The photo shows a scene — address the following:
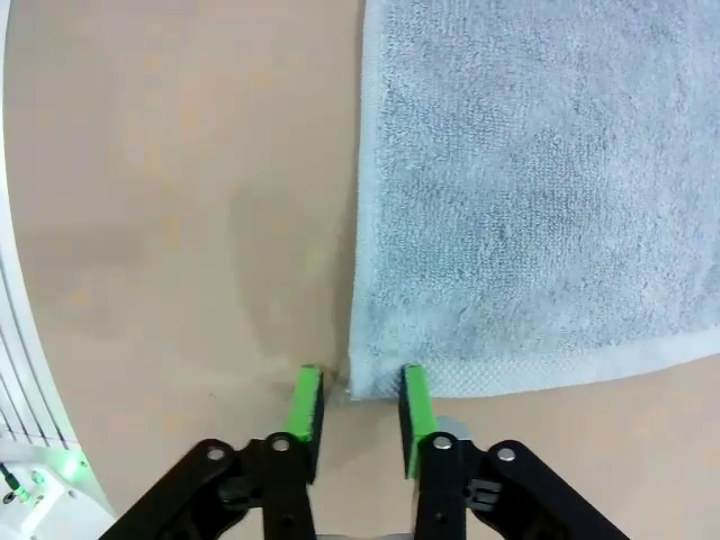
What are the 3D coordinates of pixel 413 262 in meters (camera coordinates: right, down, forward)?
(0.018, -0.006, 0.141)

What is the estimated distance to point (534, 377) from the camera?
0.525 feet

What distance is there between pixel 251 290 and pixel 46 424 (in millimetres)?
369

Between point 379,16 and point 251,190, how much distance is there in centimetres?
7.3

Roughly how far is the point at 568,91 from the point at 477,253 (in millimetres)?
71

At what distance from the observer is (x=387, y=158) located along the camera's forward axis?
0.427 feet

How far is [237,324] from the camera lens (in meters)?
0.145

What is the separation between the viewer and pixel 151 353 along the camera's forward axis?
5.75 inches

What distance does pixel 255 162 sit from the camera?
0.128m

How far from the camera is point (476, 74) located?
123 millimetres

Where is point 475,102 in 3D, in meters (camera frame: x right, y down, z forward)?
(0.038, -0.060, 0.126)

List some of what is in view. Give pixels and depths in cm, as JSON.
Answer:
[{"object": "towel", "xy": [529, 170], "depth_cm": 13.4}]

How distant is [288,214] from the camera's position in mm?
134

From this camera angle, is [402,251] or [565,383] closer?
[402,251]

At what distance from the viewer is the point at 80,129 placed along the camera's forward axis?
0.386 ft

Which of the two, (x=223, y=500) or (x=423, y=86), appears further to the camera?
(x=423, y=86)

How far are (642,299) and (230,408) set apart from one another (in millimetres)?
186

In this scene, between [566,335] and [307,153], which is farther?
[566,335]
